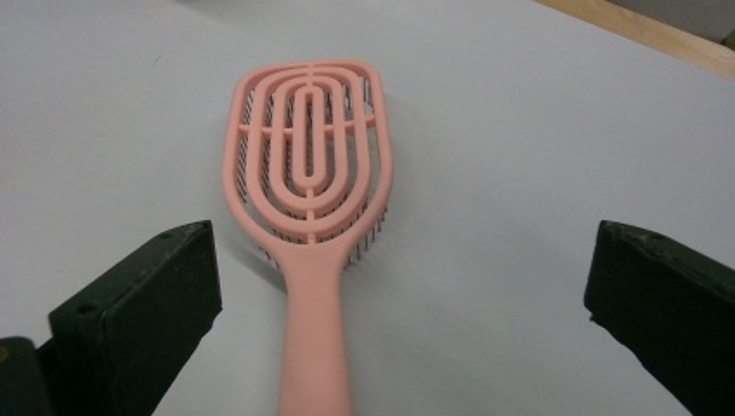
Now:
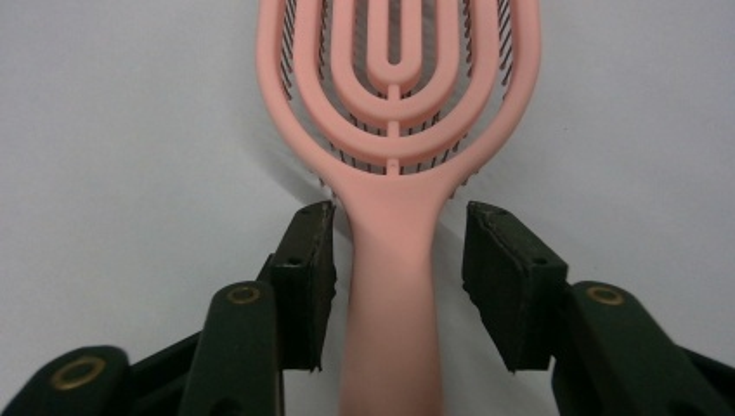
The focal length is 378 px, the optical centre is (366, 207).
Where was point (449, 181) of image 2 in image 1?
[347, 244]
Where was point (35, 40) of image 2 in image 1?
[62, 176]
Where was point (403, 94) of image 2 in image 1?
[315, 194]
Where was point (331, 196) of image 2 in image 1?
[275, 265]
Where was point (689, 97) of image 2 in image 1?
[516, 183]
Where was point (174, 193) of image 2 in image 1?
hidden
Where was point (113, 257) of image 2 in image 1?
hidden
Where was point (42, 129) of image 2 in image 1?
[63, 236]
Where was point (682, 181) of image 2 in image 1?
[518, 236]
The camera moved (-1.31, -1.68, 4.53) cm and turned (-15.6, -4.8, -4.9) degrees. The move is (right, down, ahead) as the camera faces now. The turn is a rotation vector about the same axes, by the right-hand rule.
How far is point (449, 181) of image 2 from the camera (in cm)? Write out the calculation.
Same point in image 1: (347, 244)
Lens distortion: small
Without the rotation = (347, 244) rotated by (15.6, 4.8, 4.9) degrees = (380, 140)
Shift in x = 380 - 449 = -69 px
Pixels from centre = 380 - 366 = 14 px
Depth = (focal length * move right - pixels from centre * move ahead) / shift = (378 * (-1.31) - 14 * 4.53) / (-69) = (-495.18 - 63.42) / (-69) = -558.6 / (-69) = 8.1 cm
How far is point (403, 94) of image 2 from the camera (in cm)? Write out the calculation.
Same point in image 1: (315, 194)
Lens distortion: small
Without the rotation = (315, 194) rotated by (15.6, 4.8, 4.9) degrees = (351, 85)
Shift in x = 351 - 403 = -52 px
Pixels from centre = 351 - 366 = -15 px
Depth = (focal length * move right - pixels from centre * move ahead) / shift = (378 * (-1.31) - (-15) * 4.53) / (-52) = (-495.18 - (-67.95)) / (-52) = -427.23 / (-52) = 8.2 cm
